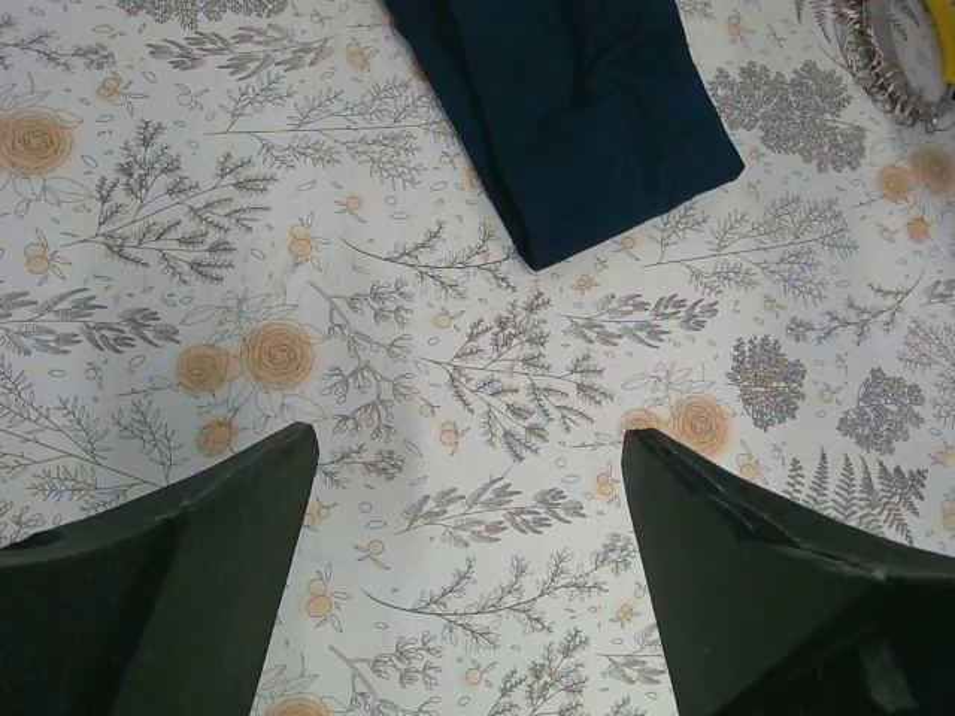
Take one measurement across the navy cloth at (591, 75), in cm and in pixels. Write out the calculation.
Real size ≈ 15.6 cm
Edges: (460, 136), (684, 33)
Size in pixels = √((684 − 460)² + (136 − 33)²) = 247 px
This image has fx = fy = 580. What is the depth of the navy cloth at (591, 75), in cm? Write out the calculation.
Depth = focal length × real size / size in pixels = 580 × 15.6 / 247 = 36.6 cm
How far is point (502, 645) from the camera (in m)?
0.324
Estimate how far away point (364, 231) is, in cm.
34.7
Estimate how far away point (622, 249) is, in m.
0.377
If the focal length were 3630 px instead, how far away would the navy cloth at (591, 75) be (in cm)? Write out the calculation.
Depth = focal length × real size / size in pixels = 3630 × 15.6 / 247 = 229.3 cm
